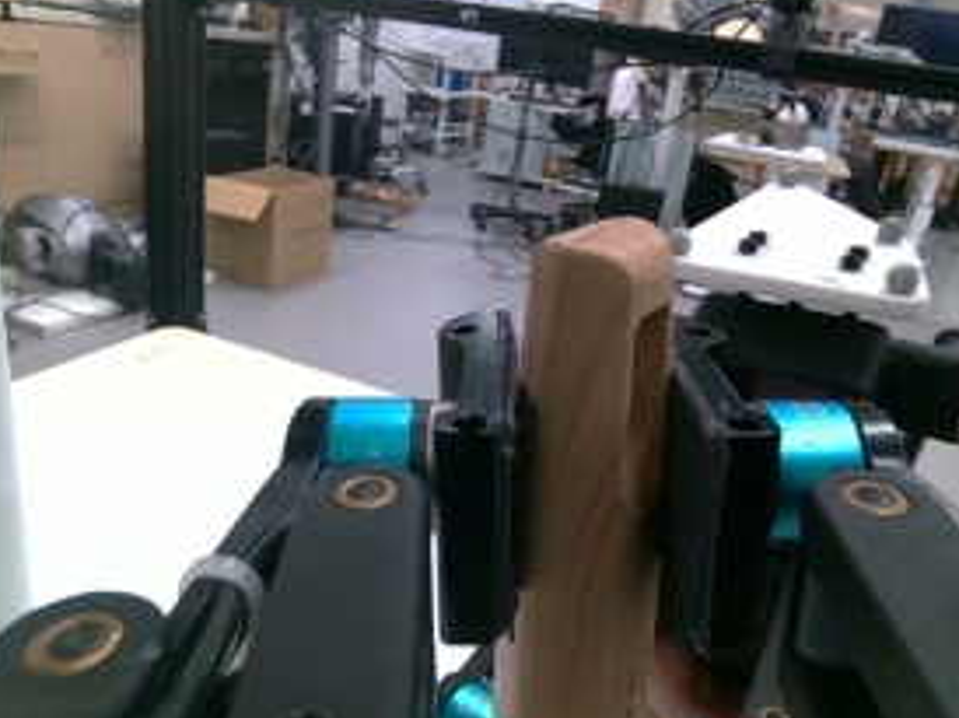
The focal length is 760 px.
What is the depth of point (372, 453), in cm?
8.5
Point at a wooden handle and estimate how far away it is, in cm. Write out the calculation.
Position in the image: (582, 499)
Edges: (529, 485), (654, 495)
Apparent size = √((654 - 529)² + (495 - 485)²) = 125 px
Real size ≈ 1.5 cm
Distance = focal length · real size / apparent size = 760 · 1.5 / 125 = 9.1 cm
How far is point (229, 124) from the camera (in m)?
3.694
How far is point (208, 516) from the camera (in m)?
0.500
